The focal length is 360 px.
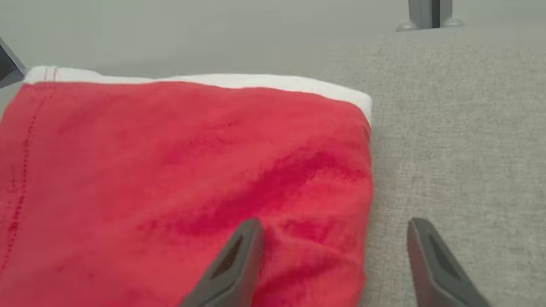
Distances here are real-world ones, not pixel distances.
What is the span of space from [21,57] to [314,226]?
116.8cm

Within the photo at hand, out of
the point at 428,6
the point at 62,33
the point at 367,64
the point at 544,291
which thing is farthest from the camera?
the point at 62,33

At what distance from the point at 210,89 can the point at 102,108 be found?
1.78 inches

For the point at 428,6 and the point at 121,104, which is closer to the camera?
the point at 121,104

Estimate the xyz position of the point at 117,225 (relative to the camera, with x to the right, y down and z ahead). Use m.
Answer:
(-0.050, 0.024, 0.123)

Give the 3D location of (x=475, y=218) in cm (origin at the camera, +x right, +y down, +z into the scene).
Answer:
(7.3, 2.3, 11.9)

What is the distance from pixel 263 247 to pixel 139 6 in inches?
31.24

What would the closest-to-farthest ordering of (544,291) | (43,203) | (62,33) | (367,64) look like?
1. (544,291)
2. (43,203)
3. (367,64)
4. (62,33)

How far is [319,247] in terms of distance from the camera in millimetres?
104

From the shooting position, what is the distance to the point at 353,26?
0.629 metres

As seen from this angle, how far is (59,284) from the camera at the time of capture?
11.5 centimetres

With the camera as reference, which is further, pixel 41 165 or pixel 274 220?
pixel 41 165

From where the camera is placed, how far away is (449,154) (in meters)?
0.147

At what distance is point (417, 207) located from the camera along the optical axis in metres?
0.131

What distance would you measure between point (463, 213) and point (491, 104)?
0.249 feet

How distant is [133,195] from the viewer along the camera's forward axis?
0.134 metres

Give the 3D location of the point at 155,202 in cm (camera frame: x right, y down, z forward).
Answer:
(-4.0, 1.7, 13.0)

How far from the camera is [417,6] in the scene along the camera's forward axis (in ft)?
1.867

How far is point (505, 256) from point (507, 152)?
0.177ft

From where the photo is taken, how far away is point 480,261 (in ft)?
0.346

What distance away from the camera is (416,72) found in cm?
21.5

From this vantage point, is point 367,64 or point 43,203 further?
point 367,64

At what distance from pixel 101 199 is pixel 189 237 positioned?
0.136 feet
